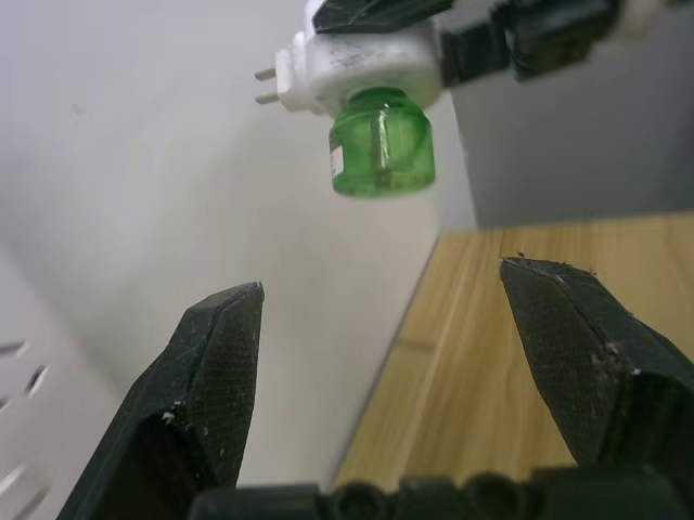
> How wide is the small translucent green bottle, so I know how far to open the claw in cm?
3.8
